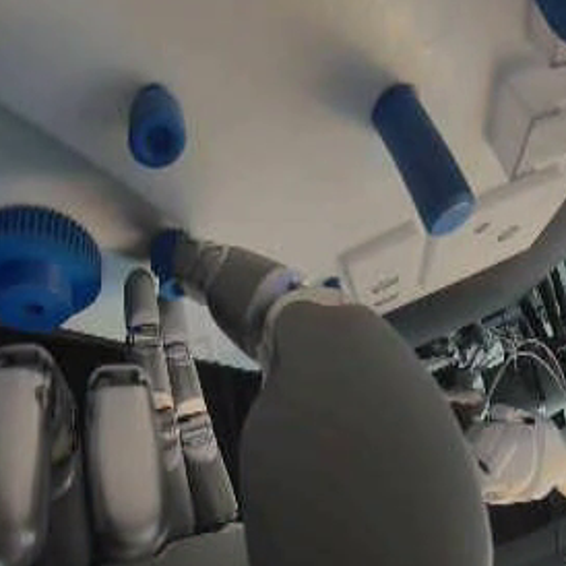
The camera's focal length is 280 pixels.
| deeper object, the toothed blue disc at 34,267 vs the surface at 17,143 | toothed blue disc at 34,267 |
